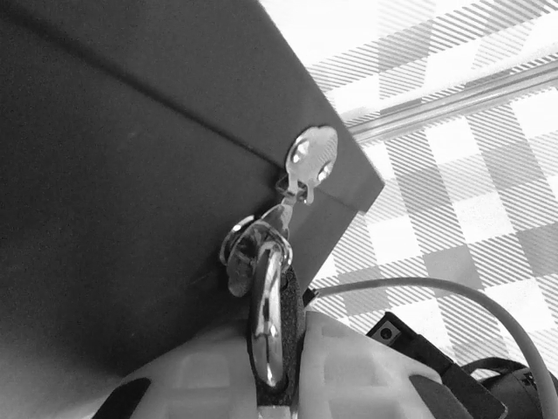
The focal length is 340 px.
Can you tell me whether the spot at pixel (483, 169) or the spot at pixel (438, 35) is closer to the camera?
spot at pixel (438, 35)

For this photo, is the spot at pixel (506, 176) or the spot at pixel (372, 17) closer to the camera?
spot at pixel (372, 17)

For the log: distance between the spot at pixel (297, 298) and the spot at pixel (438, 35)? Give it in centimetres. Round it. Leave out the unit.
62

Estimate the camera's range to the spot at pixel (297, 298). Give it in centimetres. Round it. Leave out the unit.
8

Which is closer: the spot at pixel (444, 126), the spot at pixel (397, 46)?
spot at pixel (397, 46)

